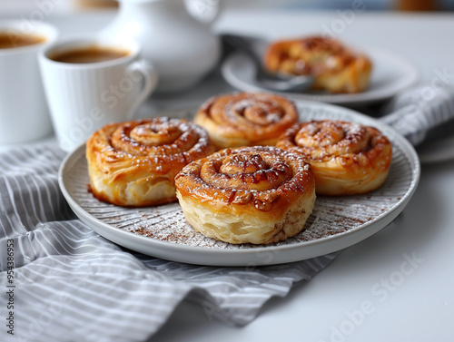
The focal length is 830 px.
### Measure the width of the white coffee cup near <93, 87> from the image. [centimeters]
8.0 cm

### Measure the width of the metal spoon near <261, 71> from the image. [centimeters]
3.9 cm

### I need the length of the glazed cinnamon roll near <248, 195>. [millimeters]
90 mm

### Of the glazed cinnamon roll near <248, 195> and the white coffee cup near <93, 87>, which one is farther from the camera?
the white coffee cup

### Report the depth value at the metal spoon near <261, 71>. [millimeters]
832 mm

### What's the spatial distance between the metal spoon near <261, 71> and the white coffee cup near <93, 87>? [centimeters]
20.0 cm

